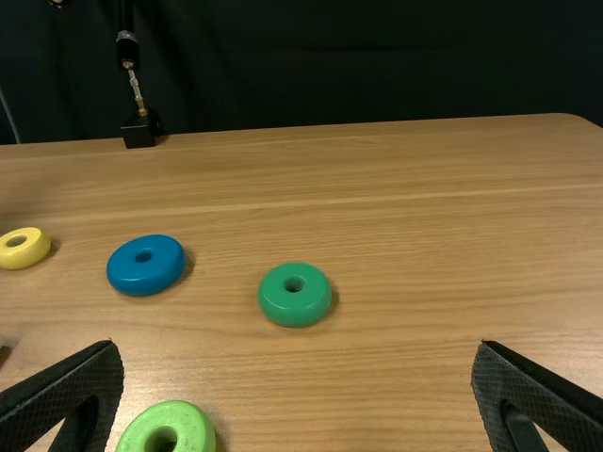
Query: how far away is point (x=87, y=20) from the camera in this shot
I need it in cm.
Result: Maybe 60.1 centimetres.
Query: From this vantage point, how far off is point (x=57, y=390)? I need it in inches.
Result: Close to 2.8 inches.
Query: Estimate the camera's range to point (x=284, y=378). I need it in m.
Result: I'd estimate 0.245 metres.
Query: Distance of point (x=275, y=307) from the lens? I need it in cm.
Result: About 27.1 centimetres.
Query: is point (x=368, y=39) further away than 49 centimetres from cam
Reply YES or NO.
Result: YES.
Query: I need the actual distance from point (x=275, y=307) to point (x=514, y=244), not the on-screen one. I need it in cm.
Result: I get 23.6 centimetres.
